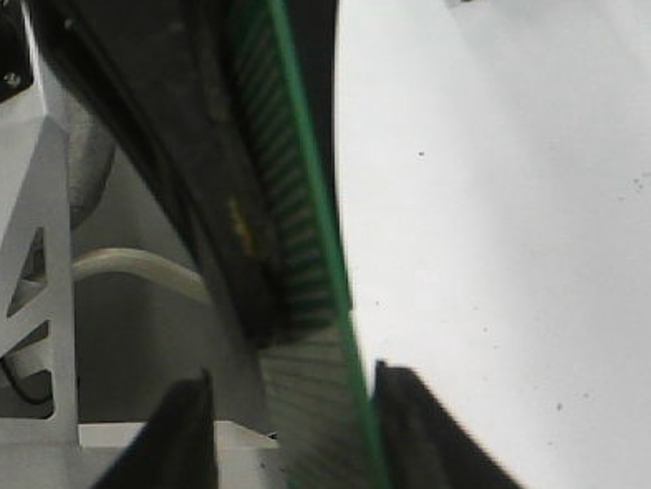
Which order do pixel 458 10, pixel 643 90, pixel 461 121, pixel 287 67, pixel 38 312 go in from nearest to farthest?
pixel 287 67, pixel 643 90, pixel 461 121, pixel 458 10, pixel 38 312

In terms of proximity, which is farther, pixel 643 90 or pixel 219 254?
pixel 643 90

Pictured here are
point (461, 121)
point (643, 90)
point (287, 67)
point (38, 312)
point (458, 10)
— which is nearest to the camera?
point (287, 67)

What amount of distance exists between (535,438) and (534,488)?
16 millimetres

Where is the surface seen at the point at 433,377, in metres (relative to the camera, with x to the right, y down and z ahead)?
(0.039, 0.048, 0.303)

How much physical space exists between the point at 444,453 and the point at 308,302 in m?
0.028

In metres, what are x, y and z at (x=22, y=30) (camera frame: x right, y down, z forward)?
(-0.180, -0.127, 0.472)

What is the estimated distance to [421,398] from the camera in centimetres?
10.4

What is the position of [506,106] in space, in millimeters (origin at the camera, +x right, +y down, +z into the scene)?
(75, -57, 342)

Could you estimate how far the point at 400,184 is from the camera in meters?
0.343

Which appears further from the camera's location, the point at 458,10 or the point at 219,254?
the point at 458,10

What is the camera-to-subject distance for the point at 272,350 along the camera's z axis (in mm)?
129

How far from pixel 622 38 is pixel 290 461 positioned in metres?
0.267

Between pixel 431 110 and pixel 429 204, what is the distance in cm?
4.6

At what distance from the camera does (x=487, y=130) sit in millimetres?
340

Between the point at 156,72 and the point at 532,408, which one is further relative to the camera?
the point at 532,408

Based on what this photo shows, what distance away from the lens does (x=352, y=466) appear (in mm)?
107

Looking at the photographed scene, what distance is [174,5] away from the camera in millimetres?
110

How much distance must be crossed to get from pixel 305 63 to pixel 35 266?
42.3cm

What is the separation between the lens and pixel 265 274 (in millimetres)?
115

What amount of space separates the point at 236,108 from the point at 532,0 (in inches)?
11.09

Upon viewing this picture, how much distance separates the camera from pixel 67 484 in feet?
1.839

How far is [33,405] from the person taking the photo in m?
0.549
